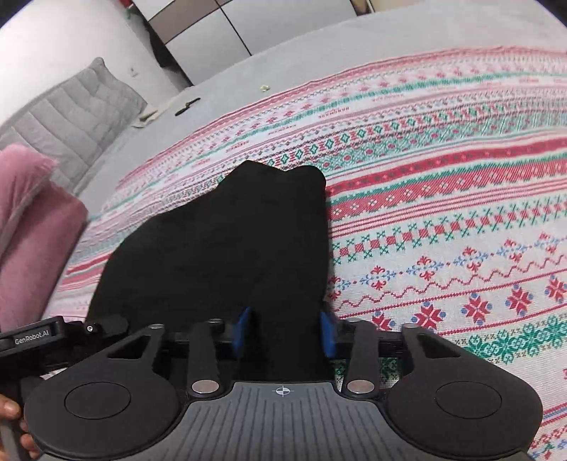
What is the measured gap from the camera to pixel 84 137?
3.391 feet

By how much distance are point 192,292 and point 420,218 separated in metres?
0.17

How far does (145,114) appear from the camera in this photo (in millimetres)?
1261

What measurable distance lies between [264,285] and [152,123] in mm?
1263

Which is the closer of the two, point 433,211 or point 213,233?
point 433,211

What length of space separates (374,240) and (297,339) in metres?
0.09

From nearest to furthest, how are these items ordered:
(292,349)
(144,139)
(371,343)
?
(371,343) → (292,349) → (144,139)

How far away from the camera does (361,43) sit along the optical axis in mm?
526

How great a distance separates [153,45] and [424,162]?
95.59 inches

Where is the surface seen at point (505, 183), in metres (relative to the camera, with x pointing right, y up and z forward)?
(0.167, 0.048, 0.149)

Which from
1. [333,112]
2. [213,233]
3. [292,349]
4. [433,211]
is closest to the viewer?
[292,349]

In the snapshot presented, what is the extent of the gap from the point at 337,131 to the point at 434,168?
13.1cm

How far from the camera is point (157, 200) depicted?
390mm

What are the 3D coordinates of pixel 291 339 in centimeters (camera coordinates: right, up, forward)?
(0.2, -4.8, 13.4)

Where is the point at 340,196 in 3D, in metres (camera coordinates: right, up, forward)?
(0.044, 0.041, 0.214)

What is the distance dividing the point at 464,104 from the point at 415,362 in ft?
0.97

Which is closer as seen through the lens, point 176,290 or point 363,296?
point 363,296

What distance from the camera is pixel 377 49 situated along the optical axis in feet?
1.47

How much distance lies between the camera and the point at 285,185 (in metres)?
0.23

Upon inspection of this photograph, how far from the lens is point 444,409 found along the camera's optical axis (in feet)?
0.14

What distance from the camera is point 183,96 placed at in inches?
45.59

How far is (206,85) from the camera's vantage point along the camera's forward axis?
1.04 m

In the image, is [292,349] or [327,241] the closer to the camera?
[292,349]
